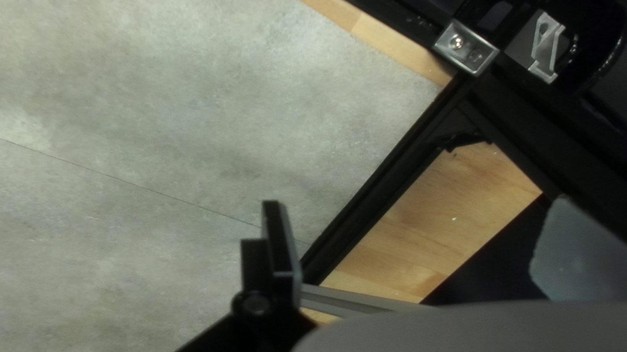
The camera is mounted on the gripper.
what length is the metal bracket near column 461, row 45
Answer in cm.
~3.5 cm.
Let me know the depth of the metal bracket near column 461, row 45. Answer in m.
~0.292 m.
